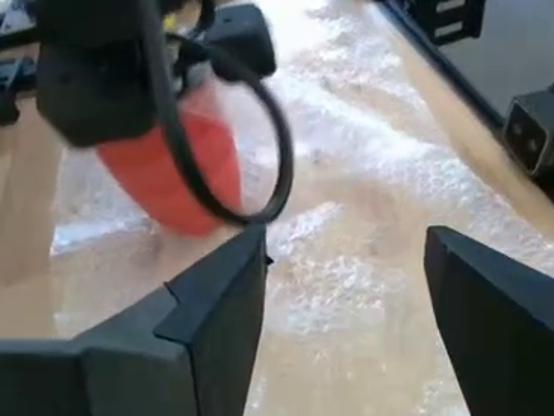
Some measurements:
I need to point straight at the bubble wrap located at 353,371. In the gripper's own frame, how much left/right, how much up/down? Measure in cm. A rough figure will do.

Right: 2 cm, down: 15 cm.

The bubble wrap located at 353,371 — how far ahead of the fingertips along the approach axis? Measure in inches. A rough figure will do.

Approx. 5 in.

